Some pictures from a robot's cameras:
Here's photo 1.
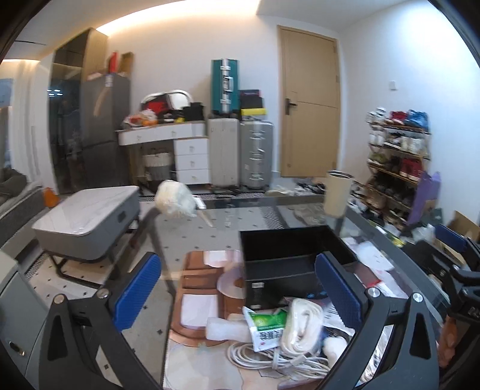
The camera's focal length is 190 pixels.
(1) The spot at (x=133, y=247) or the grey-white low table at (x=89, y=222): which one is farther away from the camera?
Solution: The grey-white low table at (x=89, y=222) sits farther back.
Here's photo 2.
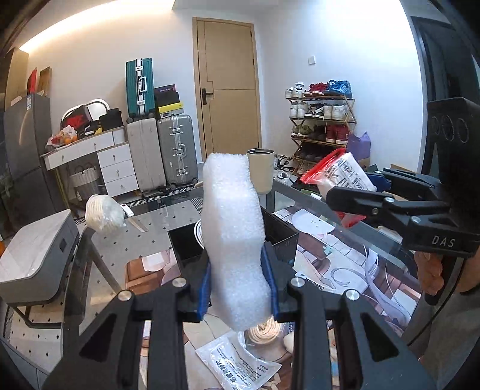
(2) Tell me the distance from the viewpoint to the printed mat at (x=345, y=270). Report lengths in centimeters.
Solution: Depth: 26.6 centimeters.
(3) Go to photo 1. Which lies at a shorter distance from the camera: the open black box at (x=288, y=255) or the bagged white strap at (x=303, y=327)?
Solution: The bagged white strap sits closer.
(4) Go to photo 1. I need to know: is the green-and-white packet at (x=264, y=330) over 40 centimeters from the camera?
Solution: No.
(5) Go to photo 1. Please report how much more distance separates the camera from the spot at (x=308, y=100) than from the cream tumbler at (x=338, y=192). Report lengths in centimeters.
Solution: I'd say 156.5 centimeters.
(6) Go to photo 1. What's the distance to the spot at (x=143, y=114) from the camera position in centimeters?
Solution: The camera is 161.4 centimeters from the spot at (x=143, y=114).
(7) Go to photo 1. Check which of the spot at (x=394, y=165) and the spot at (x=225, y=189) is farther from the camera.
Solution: It's the spot at (x=225, y=189).
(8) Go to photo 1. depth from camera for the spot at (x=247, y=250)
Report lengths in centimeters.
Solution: I'd say 32.1 centimeters.
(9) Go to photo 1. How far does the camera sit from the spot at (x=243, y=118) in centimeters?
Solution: I'd say 175.0 centimeters.
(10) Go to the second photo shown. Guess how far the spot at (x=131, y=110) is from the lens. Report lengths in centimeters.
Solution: About 137.0 centimeters from the camera.
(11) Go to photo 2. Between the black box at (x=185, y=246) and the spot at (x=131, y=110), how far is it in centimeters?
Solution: Around 166.6 centimeters, point to point.
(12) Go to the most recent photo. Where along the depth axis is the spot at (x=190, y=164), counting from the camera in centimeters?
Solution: Depth: 180.8 centimeters.
